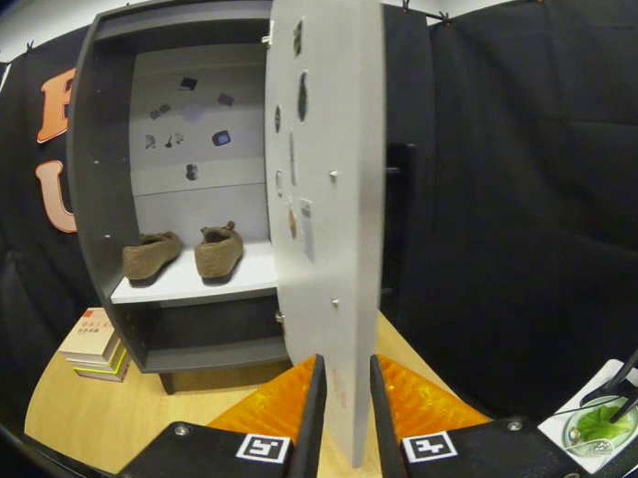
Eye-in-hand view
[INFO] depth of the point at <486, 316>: 38 inches
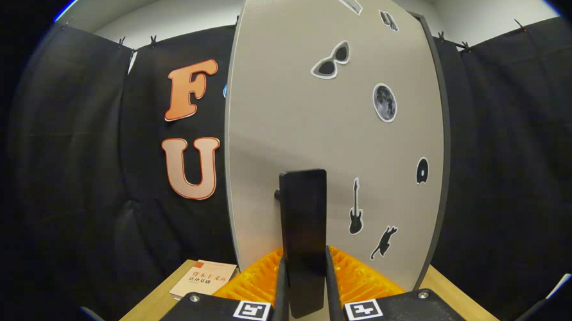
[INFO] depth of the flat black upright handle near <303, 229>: 5 inches
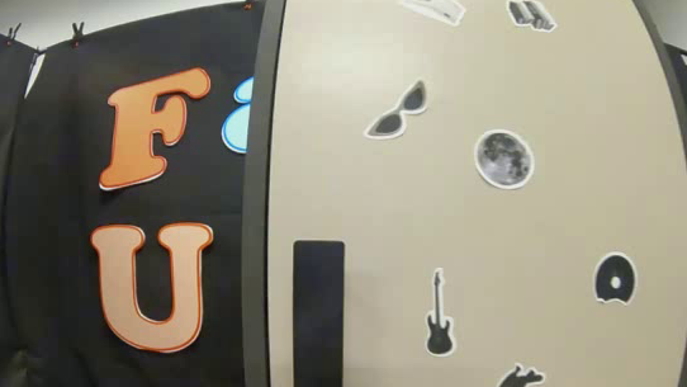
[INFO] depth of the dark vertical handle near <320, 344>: 9 inches
